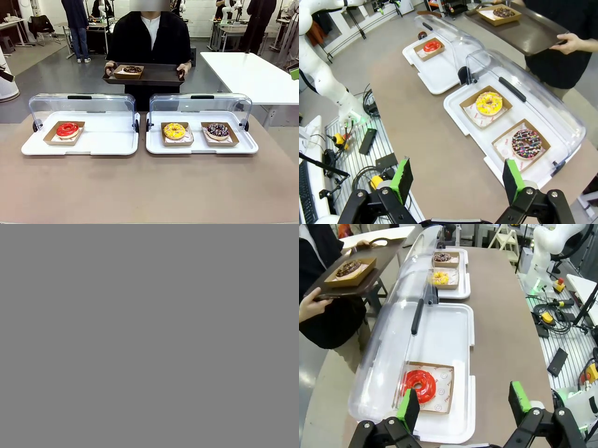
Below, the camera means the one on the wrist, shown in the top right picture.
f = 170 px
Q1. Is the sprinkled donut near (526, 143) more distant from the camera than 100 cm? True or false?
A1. False

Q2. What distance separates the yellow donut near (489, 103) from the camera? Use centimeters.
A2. 58.5 cm

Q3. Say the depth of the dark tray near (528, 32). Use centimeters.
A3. 48.3 cm

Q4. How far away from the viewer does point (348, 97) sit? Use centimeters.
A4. 83.7 cm

